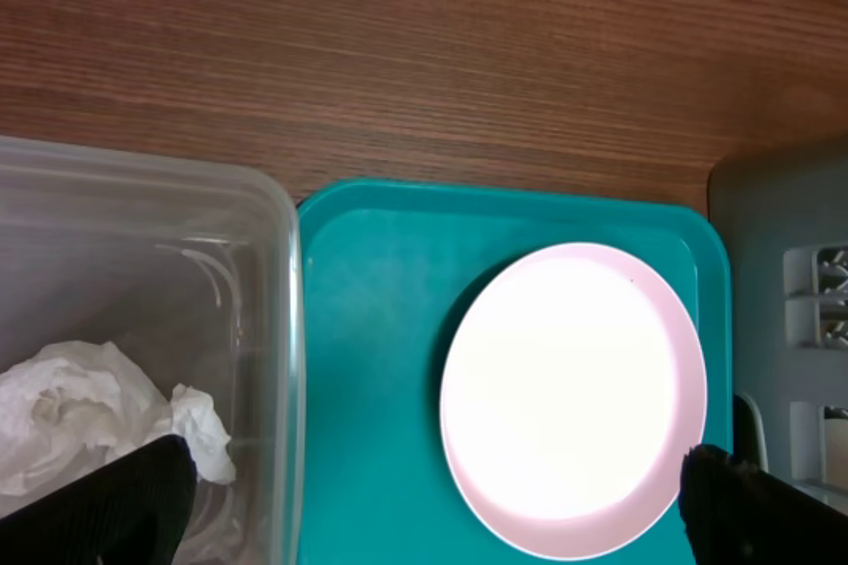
Q: Determine the left-right offset of the pale pink plate near (575, 377) from the fingertips. Use mm. Just the number. Positive means right.
A: 87
Q: am I lined up on the teal tray near (409, 244) to within 17 millimetres
(yes/no)
A: no
Q: The teal tray near (409, 244): how far in front of the fingers, along the direction the hand points in mm? Just the number.
A: 205
